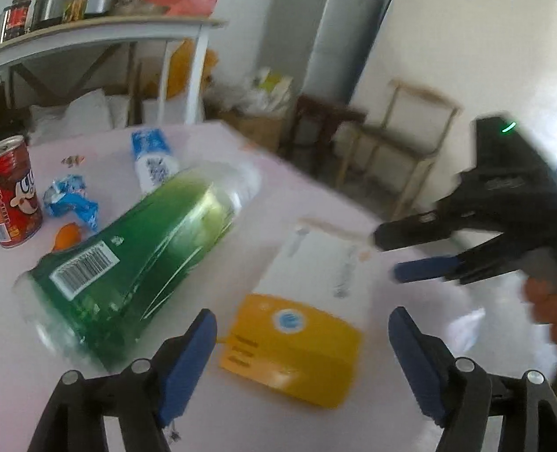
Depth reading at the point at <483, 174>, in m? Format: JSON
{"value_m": 0.107}
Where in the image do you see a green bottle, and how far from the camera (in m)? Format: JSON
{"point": [135, 266], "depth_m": 0.114}
